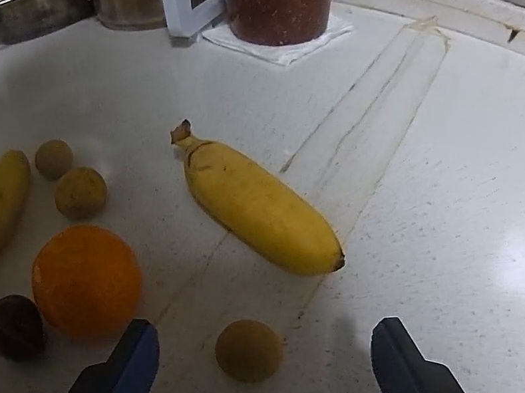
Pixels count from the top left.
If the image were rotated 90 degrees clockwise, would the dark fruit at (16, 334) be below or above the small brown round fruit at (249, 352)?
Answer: above
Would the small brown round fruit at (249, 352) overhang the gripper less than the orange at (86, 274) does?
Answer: yes
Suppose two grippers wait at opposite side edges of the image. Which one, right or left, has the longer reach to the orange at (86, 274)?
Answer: right
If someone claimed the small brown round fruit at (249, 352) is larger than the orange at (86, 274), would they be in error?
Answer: yes
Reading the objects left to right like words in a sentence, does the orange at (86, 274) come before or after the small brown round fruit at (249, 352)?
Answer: before
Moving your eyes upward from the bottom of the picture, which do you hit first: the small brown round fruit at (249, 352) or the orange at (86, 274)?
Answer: the small brown round fruit
